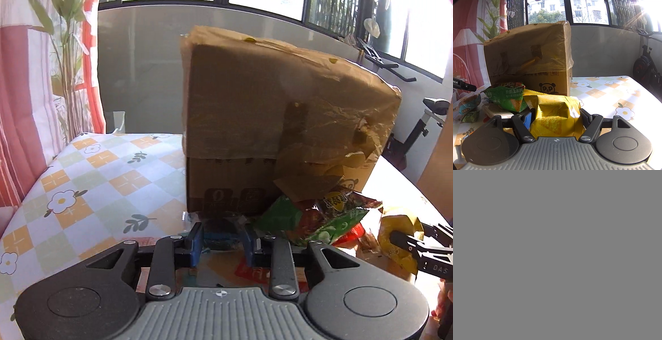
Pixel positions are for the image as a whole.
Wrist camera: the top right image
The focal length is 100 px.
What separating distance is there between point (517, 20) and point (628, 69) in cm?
224.4

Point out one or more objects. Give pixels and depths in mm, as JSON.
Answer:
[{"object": "green bag", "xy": [510, 99], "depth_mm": 198}, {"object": "yellow chip bag", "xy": [556, 117], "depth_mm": 104}, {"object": "cardboard box", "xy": [531, 59], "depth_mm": 237}]

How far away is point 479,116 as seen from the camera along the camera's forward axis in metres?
0.231

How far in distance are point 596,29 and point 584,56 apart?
504 millimetres

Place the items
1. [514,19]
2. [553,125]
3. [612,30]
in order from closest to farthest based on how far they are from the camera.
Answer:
[553,125]
[612,30]
[514,19]

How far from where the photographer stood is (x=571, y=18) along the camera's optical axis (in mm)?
1338

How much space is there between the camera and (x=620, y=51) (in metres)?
1.311

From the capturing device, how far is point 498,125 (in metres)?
0.064

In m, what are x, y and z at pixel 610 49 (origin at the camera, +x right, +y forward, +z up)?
(0.874, 1.331, 0.606)

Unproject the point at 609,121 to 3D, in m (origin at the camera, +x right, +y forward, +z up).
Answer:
(0.050, 0.079, -0.034)

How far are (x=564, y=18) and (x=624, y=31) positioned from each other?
1058 mm

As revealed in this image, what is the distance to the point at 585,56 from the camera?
4.707 feet

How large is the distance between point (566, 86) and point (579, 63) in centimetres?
133.2

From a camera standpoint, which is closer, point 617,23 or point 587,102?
point 587,102

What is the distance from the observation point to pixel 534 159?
0.039 meters

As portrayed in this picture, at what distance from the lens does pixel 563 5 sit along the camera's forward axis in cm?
124.6

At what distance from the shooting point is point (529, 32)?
0.208 m

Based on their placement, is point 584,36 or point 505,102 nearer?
point 505,102
